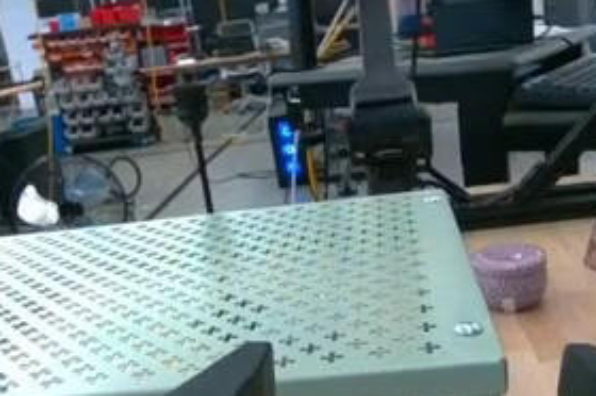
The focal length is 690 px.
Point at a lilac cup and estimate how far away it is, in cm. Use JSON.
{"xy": [507, 277], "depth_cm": 52.1}
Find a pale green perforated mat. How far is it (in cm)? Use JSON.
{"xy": [141, 322], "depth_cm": 22.7}
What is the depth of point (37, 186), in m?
3.208
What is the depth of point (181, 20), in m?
3.607
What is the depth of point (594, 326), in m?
0.482
